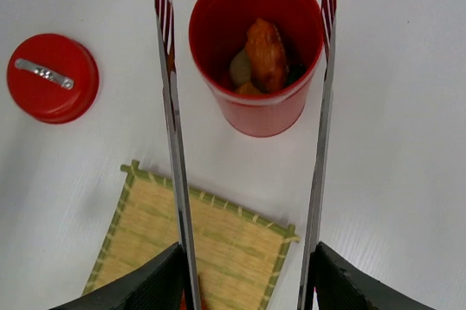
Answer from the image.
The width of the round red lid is 10.9 cm.
